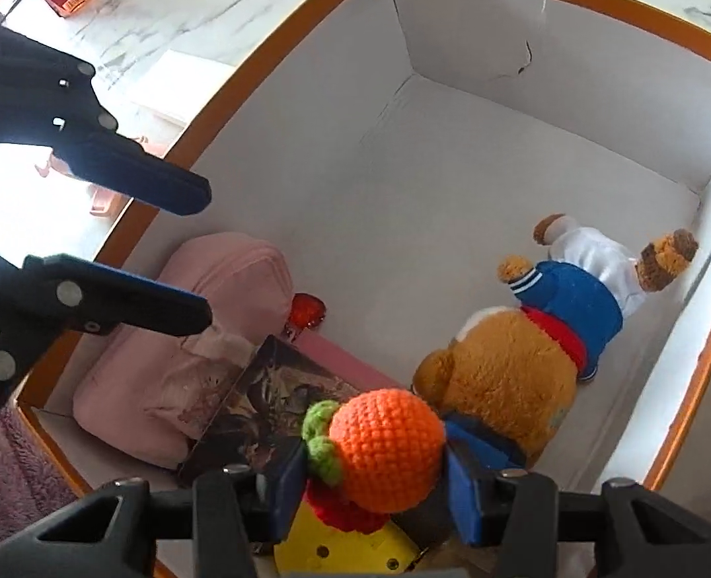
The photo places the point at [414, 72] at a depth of 320 mm.
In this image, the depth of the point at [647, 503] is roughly 70 mm.
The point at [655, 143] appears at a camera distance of 239 mm.
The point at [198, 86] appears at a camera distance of 345 mm.
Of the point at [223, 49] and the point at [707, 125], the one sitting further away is the point at [223, 49].
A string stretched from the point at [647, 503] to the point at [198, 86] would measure 378 mm.
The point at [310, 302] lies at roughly 272 mm from the camera.
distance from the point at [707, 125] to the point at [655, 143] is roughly 40 mm
